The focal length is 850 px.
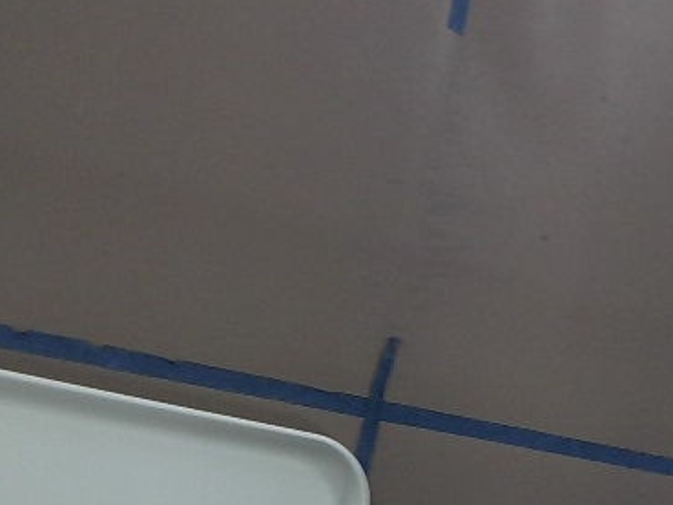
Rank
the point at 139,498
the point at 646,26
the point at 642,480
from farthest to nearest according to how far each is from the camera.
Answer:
the point at 646,26, the point at 642,480, the point at 139,498

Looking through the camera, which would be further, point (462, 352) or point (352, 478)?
point (462, 352)

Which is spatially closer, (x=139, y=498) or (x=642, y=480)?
(x=139, y=498)

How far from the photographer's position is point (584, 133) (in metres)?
0.48

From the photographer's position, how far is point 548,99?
47.4 centimetres

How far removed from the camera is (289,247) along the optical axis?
41.7 centimetres

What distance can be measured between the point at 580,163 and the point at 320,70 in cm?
15.8

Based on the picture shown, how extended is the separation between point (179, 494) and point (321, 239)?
13.7 cm

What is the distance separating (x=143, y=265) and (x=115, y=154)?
5.1 centimetres

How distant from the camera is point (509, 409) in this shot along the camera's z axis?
44.2 centimetres

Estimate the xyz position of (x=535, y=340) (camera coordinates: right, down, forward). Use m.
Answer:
(0.108, 0.048, 0.452)

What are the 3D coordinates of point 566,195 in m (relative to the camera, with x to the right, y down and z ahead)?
(0.129, -0.032, 0.470)

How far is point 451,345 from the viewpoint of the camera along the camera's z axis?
43.7 centimetres

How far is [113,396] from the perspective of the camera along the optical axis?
376mm

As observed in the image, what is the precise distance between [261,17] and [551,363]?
23.4cm

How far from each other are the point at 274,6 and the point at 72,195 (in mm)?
135

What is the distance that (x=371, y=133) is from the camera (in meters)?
0.44

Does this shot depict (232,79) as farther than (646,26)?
No

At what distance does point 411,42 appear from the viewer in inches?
17.80

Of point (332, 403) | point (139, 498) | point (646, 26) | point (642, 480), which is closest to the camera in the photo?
point (139, 498)

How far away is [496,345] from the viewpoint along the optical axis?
0.45m

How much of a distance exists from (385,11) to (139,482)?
26.2 centimetres

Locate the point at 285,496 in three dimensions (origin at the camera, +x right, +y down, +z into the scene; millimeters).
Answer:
(-24, 115, 398)
